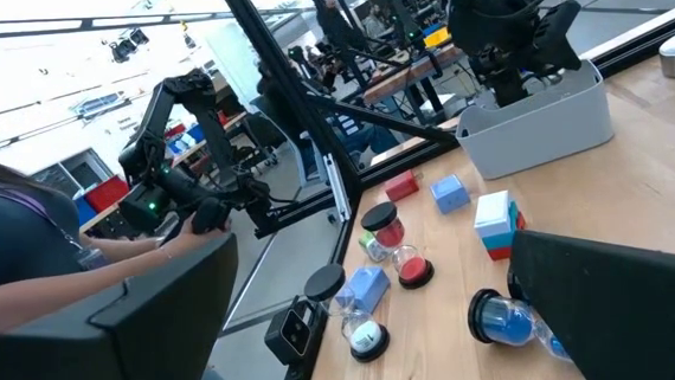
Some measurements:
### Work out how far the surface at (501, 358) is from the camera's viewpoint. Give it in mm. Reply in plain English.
Looking through the camera, the surface at (501, 358) is about 320 mm away.

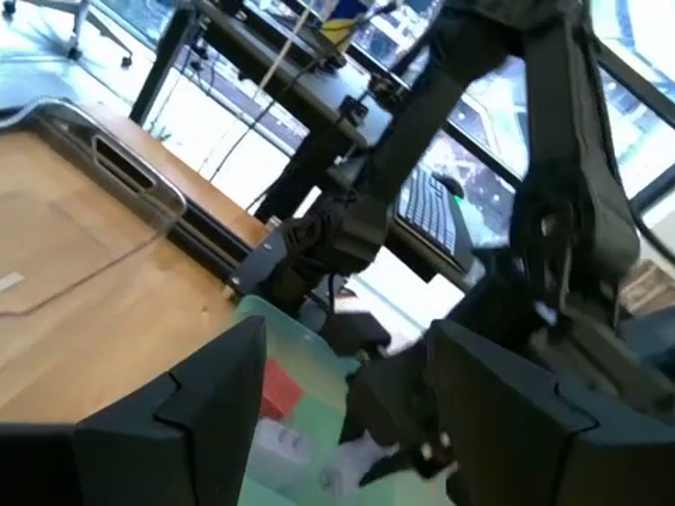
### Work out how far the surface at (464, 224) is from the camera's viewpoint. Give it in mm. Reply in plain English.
Looking through the camera, the surface at (464, 224) is about 1082 mm away.

